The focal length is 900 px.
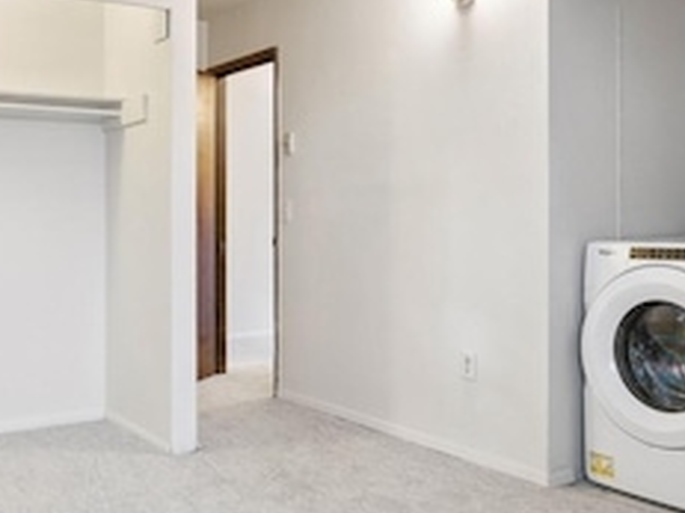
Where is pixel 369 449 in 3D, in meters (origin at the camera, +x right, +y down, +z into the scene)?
(0.10, 0.83, 3.94)

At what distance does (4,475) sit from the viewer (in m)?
3.46

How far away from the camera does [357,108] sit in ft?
14.2

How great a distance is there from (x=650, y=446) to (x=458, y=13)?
6.05ft

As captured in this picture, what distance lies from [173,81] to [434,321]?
1.53 meters

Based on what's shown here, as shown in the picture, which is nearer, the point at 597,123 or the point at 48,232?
the point at 597,123

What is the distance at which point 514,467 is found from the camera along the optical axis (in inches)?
141

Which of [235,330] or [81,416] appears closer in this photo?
[81,416]

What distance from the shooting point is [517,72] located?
349cm

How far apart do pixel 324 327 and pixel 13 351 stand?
5.03ft

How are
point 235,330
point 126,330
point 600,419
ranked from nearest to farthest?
point 600,419 → point 126,330 → point 235,330

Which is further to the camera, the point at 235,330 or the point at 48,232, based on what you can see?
the point at 235,330

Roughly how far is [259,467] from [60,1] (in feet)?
7.85

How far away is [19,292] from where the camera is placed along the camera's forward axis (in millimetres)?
4163

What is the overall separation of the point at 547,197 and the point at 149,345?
1828 mm

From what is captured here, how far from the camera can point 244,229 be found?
23.5 feet

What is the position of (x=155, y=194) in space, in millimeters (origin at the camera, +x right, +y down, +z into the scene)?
(-828, -277, 3883)

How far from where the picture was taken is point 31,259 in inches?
165

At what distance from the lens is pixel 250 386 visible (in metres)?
5.30

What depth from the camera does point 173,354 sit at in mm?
3787

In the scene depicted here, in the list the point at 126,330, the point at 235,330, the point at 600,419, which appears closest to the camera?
the point at 600,419

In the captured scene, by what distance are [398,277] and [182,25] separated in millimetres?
1479

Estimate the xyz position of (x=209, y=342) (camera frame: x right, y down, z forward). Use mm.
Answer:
(-858, 538, 5662)
